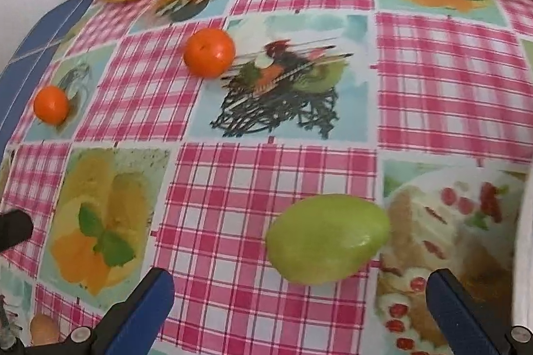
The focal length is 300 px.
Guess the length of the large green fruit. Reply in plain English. Around 54 mm long.
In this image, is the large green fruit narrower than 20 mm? no
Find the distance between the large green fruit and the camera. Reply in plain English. I'd say 119 mm.
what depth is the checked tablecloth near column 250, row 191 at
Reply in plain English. 165 mm.
